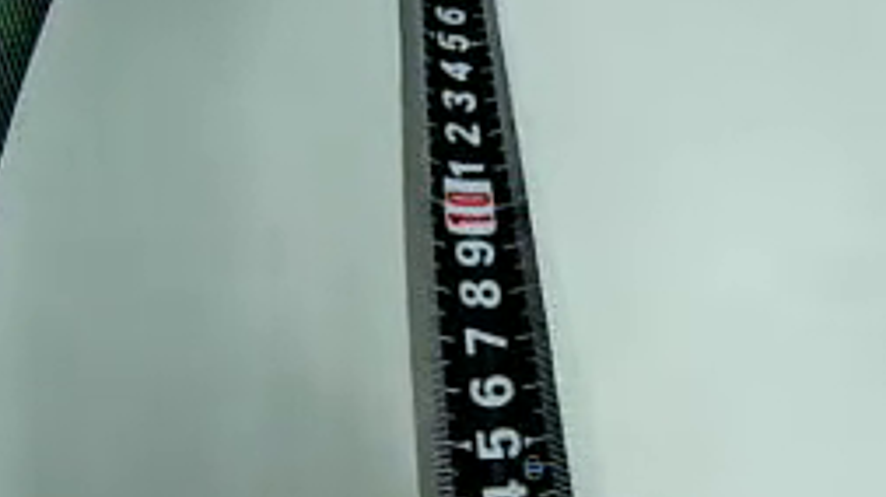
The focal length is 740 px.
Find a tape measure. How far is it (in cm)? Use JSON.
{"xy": [495, 449], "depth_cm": 12.7}
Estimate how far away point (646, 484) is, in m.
0.135
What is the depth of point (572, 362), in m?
0.144
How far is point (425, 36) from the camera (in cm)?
16.7
